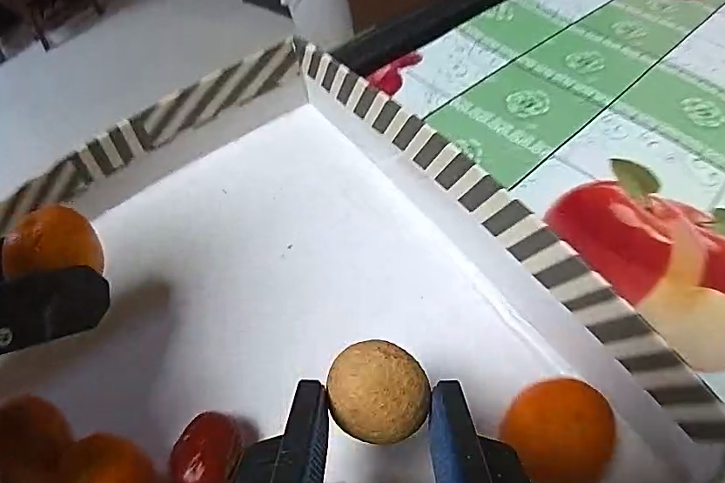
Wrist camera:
### Would you mind estimating how wide the tan ball near 378,391 is?
23 millimeters

